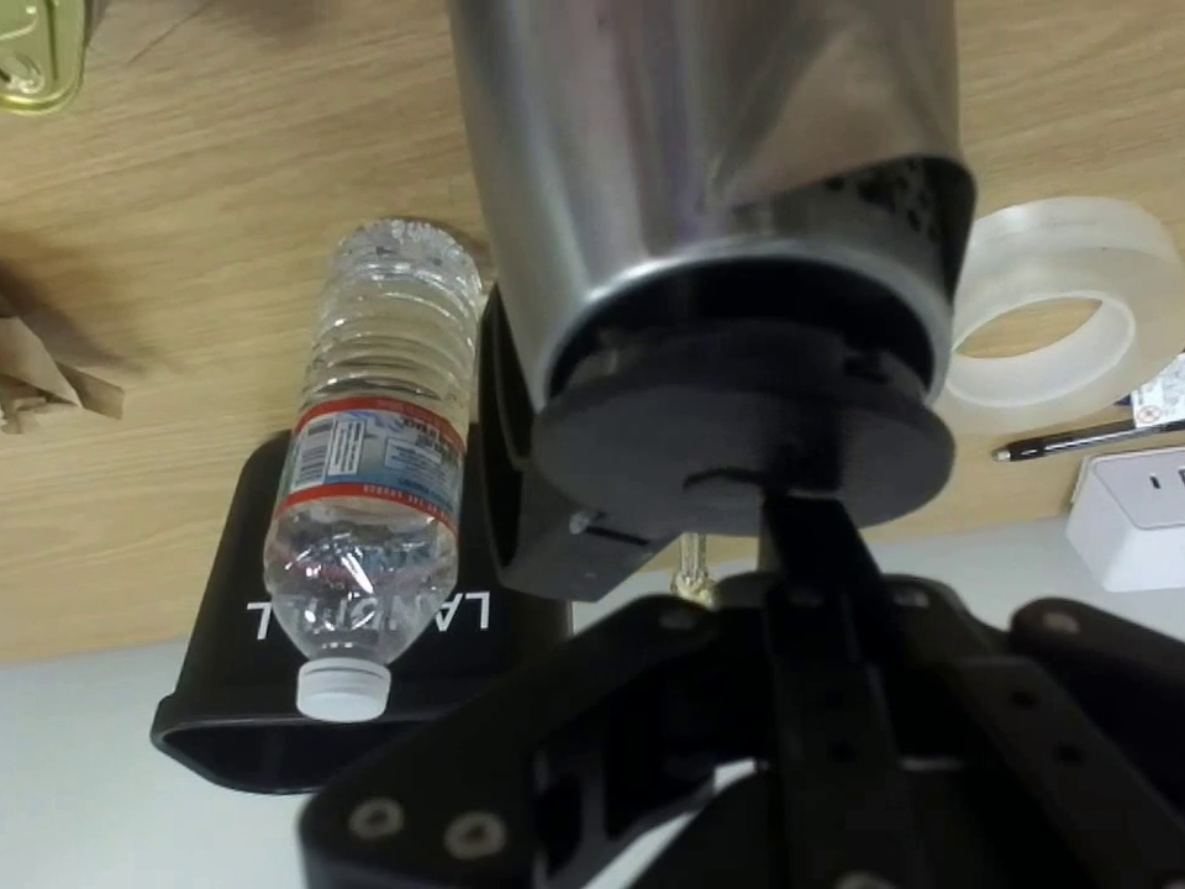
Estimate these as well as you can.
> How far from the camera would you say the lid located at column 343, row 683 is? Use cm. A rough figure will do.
29
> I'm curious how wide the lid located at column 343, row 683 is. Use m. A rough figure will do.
0.03
